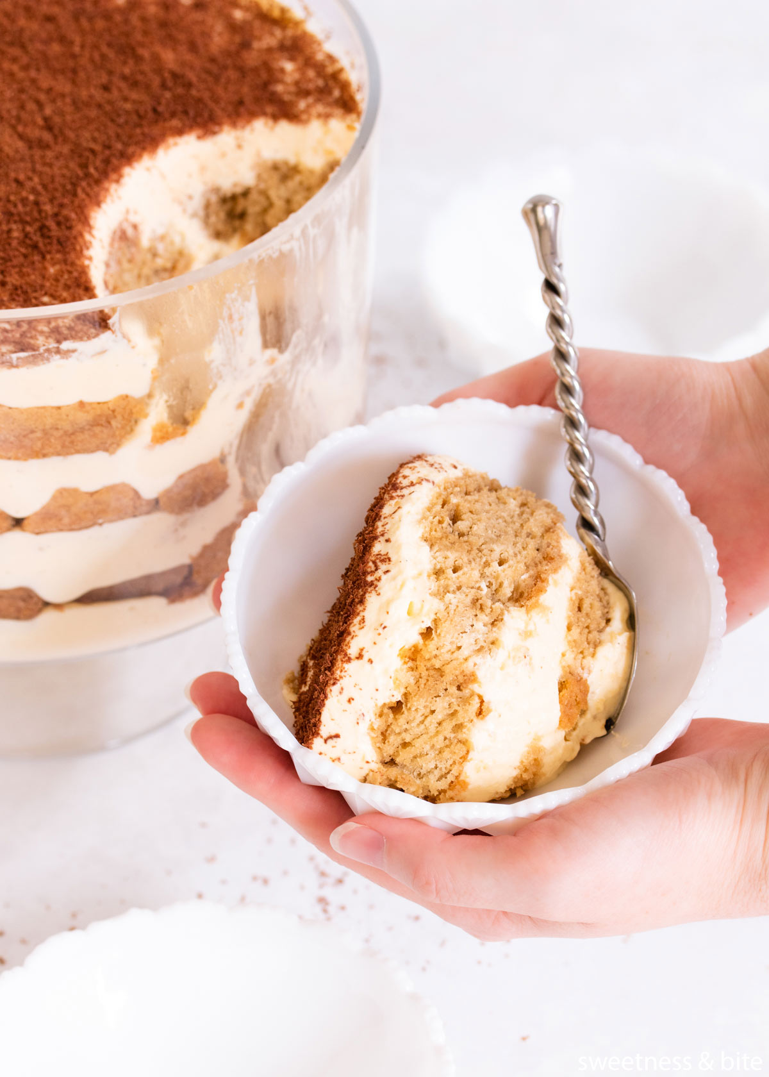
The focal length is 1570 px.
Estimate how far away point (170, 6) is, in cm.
51.7
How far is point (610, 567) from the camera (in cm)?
39.8
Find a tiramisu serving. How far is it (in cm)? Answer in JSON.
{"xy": [461, 643], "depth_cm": 36.4}
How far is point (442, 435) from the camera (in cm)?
41.1
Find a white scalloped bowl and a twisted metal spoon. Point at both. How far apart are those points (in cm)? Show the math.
White scalloped bowl: at (515, 456), depth ≈ 41.6 cm
Twisted metal spoon: at (573, 406), depth ≈ 40.5 cm
Offset across the image ≈ 1.9 cm
Depth offset = 41.6 − 40.5 = 1.1 cm
Distance = √(offset across the image² + depth offset²) = √(1.9² + 1.1²) = 2.2 cm
